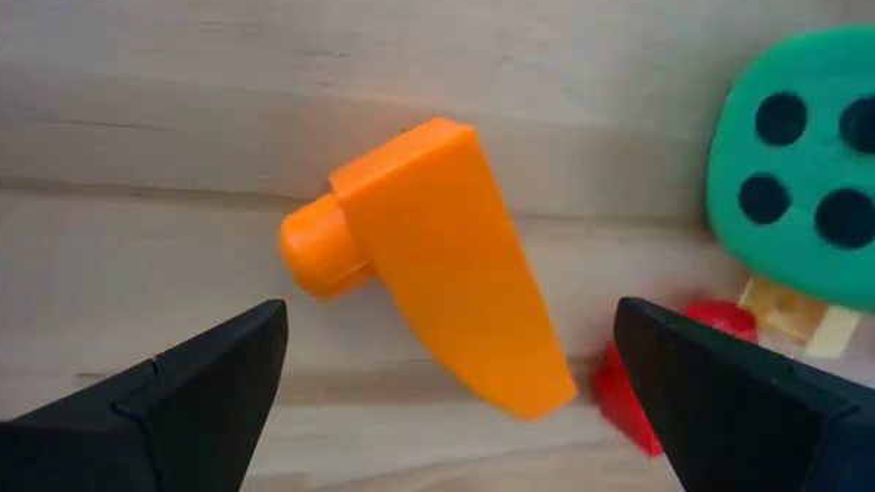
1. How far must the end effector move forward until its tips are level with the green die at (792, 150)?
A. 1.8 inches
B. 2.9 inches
A.
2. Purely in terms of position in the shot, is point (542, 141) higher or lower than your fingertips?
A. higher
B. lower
A.
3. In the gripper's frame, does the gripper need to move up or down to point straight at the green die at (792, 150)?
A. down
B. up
B.
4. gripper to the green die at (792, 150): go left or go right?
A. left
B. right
B.
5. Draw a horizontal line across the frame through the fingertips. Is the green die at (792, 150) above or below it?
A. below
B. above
B.
